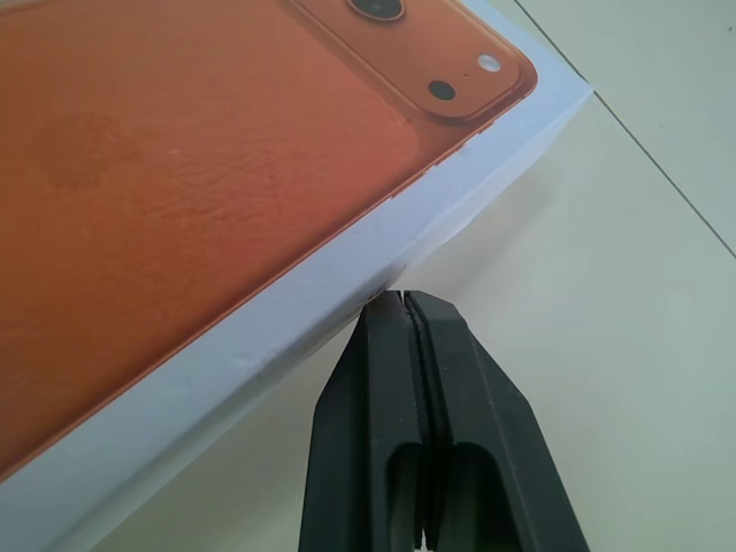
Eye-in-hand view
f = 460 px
### Is the gap between the camera and the point at x=196, y=76 smaller than 4 centimeters? Reply YES or NO.
NO

### For this image, determine the depth of the point at x=44, y=193. In cm, please. Roughly is fine.
Roughly 8 centimeters.

### How far is the point at x=194, y=184 from where the picture was taken (cm)? Roughly is fine.
The depth is 9 centimeters.

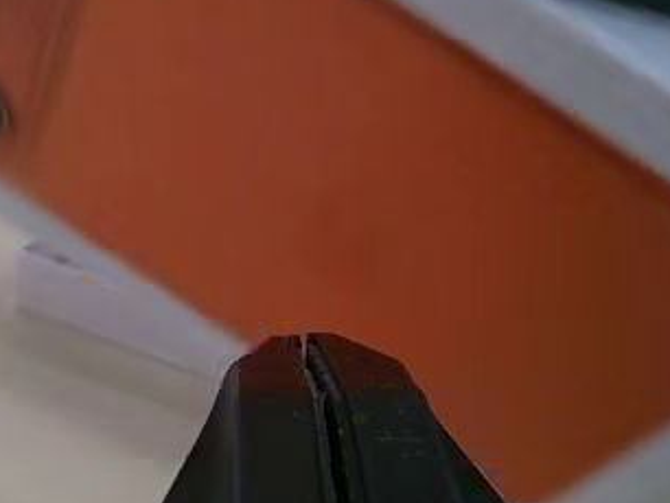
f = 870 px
### Is the gap between the camera and the point at x=403, y=427 smaller than 20 centimeters? Reply YES or NO.
YES

### For this image, determine the depth of the point at x=555, y=9. In cm, please. Roughly is fine.
Roughly 11 centimeters.

### How far is the point at x=62, y=434 from where the picture was taken (cm)? Roughly is fine.
The depth is 22 centimeters.

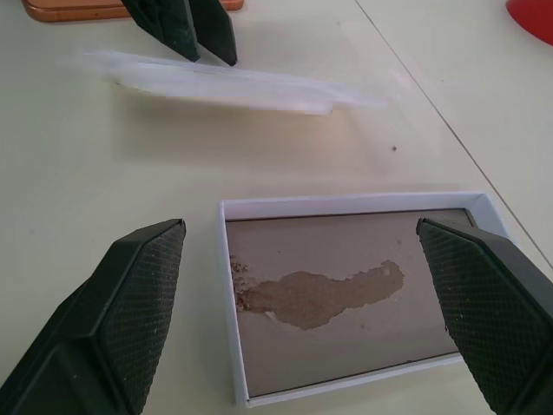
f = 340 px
### Is the gap between the camera and the point at x=328, y=21 smaller than 80 centimeters? Reply YES or NO.
YES

### For this image, determine the depth of the point at x=434, y=85. In cm, please. Roughly is fine.
Roughly 32 centimeters.

### How far is the point at x=480, y=373 from where the picture was taken (cm)? Roughly is fine.
The depth is 7 centimeters.

